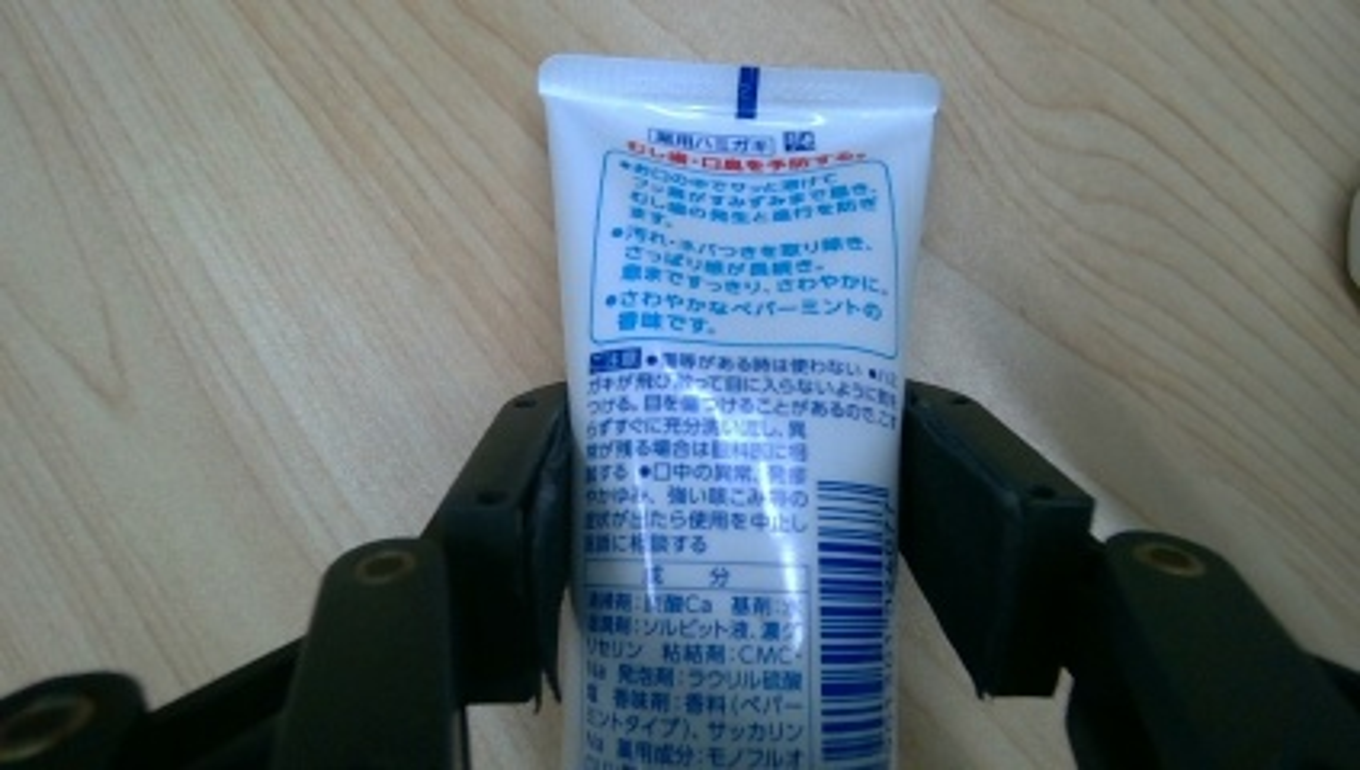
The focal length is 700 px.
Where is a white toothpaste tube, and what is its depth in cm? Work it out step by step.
Position in the image: (739, 274)
Edge pixels: (572, 412), (902, 412)
Span in the image = 902 - 572 = 330 px
Physical span ≈ 3.9 cm
Depth = focal length * physical span / span in the image = 700 * 3.9 / 330 = 8.3 cm
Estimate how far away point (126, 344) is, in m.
0.112
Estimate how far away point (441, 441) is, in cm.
11.0
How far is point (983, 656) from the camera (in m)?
0.071
